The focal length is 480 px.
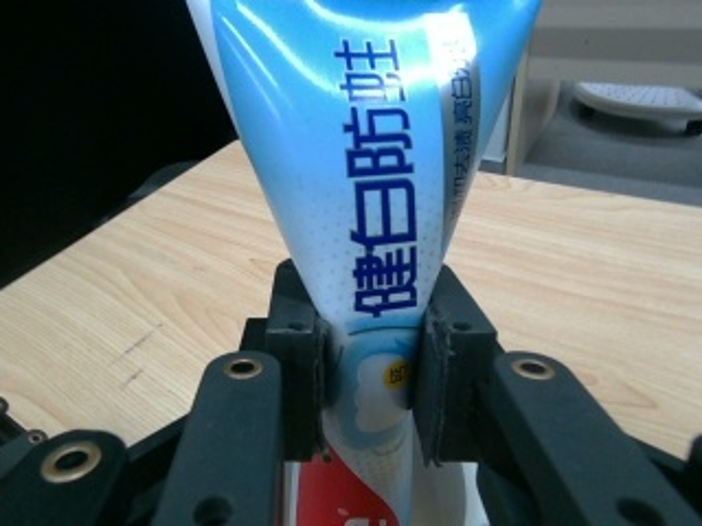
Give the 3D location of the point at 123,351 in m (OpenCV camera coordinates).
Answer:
(-0.142, 0.056, 0.288)

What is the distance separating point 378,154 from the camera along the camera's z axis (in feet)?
0.23

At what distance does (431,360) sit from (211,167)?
1.450 feet

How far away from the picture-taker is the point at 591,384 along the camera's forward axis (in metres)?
0.24

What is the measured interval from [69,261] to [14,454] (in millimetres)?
228

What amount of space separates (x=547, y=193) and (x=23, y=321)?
398mm

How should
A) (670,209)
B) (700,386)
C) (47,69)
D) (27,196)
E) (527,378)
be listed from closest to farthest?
1. (527,378)
2. (700,386)
3. (670,209)
4. (47,69)
5. (27,196)

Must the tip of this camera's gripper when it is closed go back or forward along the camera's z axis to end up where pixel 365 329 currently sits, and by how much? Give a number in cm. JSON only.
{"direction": "back", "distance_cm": 3.2}

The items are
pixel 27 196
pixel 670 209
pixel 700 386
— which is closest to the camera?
pixel 700 386

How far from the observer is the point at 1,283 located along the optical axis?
1255 millimetres

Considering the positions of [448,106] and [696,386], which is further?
[696,386]

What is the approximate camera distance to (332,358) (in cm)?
8.4

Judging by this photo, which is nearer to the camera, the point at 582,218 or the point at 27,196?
the point at 582,218

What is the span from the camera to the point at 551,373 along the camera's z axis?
7.3 cm

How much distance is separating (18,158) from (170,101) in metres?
0.52

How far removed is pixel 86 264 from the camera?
1.203 feet

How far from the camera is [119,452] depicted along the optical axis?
0.06 m

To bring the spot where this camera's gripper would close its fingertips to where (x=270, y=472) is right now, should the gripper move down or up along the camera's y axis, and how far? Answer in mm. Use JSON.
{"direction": "down", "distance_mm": 16}

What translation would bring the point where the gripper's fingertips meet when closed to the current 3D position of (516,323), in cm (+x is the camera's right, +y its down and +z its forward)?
(9.3, 2.8, 16.6)

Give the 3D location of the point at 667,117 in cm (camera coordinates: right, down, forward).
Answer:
(103.3, -47.8, 162.6)

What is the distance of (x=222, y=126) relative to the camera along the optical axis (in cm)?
178.1

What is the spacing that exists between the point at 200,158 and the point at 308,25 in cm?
180.9

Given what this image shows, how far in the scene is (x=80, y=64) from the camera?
1.23 meters

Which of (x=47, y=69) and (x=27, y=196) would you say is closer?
(x=47, y=69)

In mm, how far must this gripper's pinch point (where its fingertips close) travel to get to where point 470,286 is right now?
207

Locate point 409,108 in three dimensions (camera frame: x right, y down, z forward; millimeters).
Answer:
(8, -22, 70)
